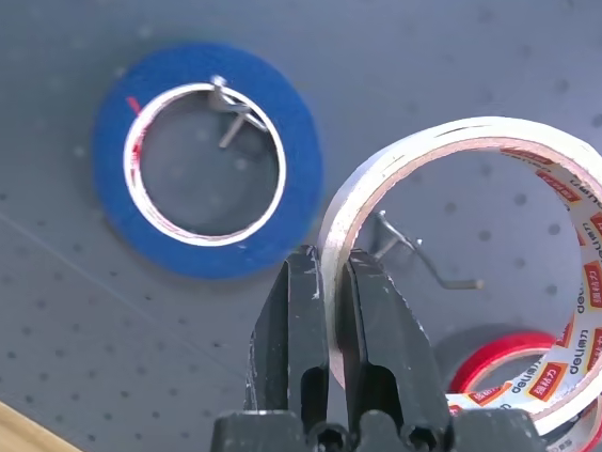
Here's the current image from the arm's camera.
* **lens-to-white tape roll at <470, 259> distance (centimetres):** 22.1
* **the hook at <418, 251> distance to camera (centimetres):** 22.2
* **farther object (the point at <41, 296> | the point at <460, 61>):** point at <41, 296>
* **depth reading for the point at <420, 400> (centimetres):** 7.2
* **the point at <57, 310> depth (from camera) (centimetres):** 24.9
* **straight-line distance the hook at <418, 251> to the white tape roll at <470, 259> (centimetres):** 2.7
* **point-to-point distance the point at <57, 310>–the point at <186, 362> (centimetres):** 8.4
* **distance the point at <420, 400> to the point at <136, 333> (centimetres):** 21.7
